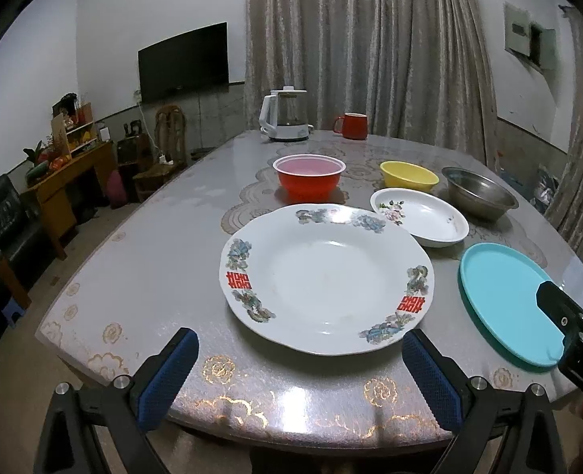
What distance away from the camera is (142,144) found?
2.162 metres

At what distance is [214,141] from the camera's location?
7.109ft

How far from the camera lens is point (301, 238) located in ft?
0.911

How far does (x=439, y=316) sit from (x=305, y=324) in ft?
0.443

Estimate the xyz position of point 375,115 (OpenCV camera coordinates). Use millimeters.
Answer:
(673, -1005, 1748)

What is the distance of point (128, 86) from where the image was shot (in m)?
1.876

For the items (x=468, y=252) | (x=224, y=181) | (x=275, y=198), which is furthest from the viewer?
(x=224, y=181)

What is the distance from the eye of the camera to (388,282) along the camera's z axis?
219 millimetres

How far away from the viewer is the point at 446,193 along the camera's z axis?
443mm

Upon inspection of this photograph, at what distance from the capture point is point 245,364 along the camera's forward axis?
17.2 centimetres

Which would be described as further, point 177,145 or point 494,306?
point 177,145

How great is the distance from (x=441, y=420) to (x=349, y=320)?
13.8 centimetres

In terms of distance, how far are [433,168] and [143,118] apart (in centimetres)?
272.6

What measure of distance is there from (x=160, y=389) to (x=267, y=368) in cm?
11.9

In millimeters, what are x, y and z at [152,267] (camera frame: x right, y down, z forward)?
(-172, 34, 267)

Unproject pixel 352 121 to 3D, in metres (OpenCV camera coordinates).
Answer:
(0.205, -0.399, 0.759)

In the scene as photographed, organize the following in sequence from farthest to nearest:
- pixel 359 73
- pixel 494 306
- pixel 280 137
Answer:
1. pixel 359 73
2. pixel 280 137
3. pixel 494 306

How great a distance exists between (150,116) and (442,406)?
9.421 ft

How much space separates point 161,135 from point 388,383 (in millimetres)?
2662

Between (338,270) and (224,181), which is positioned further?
(224,181)

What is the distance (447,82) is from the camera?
4.441 feet

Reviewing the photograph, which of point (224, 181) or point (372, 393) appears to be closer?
point (372, 393)

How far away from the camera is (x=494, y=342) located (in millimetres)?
164
